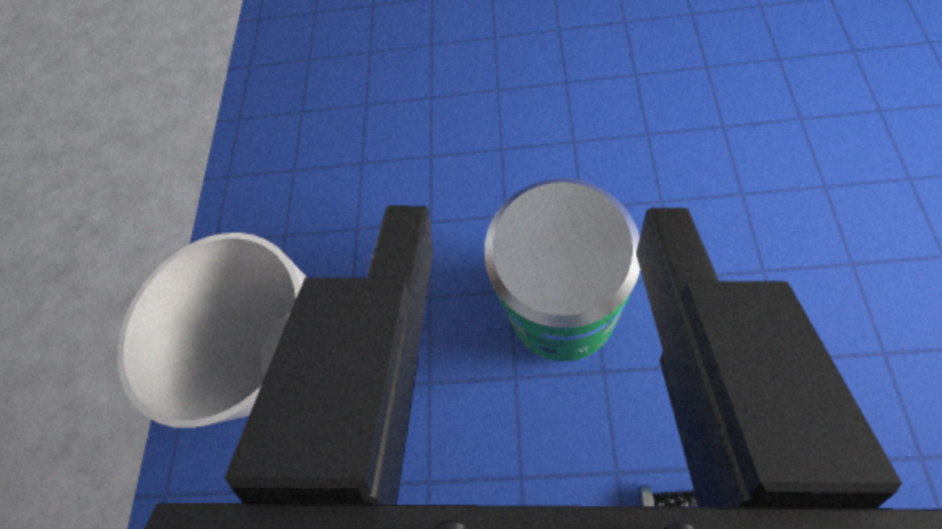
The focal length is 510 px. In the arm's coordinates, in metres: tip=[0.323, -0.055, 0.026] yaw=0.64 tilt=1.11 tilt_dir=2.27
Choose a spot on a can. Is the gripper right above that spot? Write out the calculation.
Can: at (562, 266)
Going straight down, the gripper lands at: (544, 289)
Offset right in the picture: about 0.007 m
Offset up in the picture: about 0.010 m
Picture right, in the arm's axes = (cos(yaw), sin(yaw)) = (cos(0.64), sin(0.64)) = (0.802, 0.597)
Picture up, in the arm's axes = (-sin(yaw), cos(yaw)) = (-0.597, 0.802)
Move = offset right * picture right + offset up * picture up = 0.007 * (0.802, 0.597) + 0.010 * (-0.597, 0.802) = (0.000, 0.012) m
Target = tip + move = (0.323, -0.055) + (0.000, 0.012) = (0.323, -0.043) m
Length of the move = sqrt(0.000^2 + 0.012^2) = 0.012 m
Lined up (within 0.02 m)? 0.012 < 0.02, so yes
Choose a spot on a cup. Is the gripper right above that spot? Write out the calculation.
Cup: at (207, 329)
Going straight down, the gripper lands at: (544, 289)
Offset right in the picture: about -0.192 m
Offset up in the picture: about -0.002 m
Picture right, in the arm's axes = (cos(yaw), sin(yaw)) = (cos(0.64), sin(0.64)) = (0.802, 0.597)
Picture up, in the arm's axes = (-sin(yaw), cos(yaw)) = (-0.597, 0.802)
Move = offset right * picture right + offset up * picture up = -0.192 * (0.802, 0.597) + (-0.002) * (-0.597, 0.802) = (-0.153, -0.116) m
Target = tip + move = (0.323, -0.055) + (-0.153, -0.116) = (0.170, -0.171) m
Length of the move = sqrt((-0.153)^2 + (-0.116)^2) = 0.192 m
Lined up (within 0.02 m)? 0.192 >= 0.02, so no
